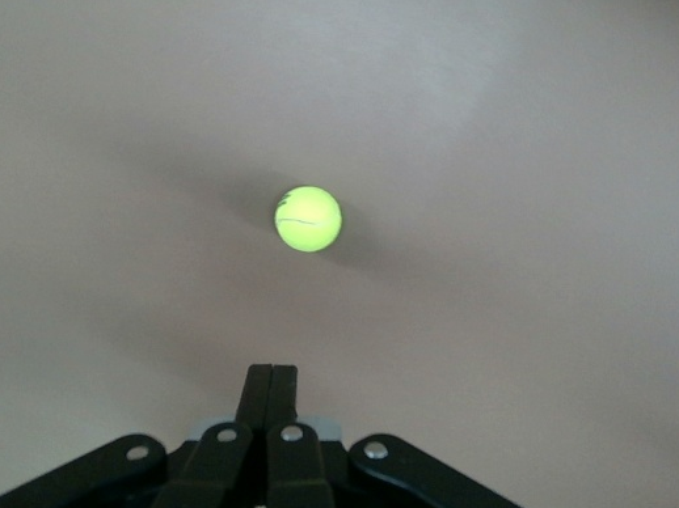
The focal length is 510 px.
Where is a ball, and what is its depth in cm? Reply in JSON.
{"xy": [307, 220], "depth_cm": 47.4}
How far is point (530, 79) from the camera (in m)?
0.493
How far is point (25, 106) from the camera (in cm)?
52.8
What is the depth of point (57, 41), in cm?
51.3
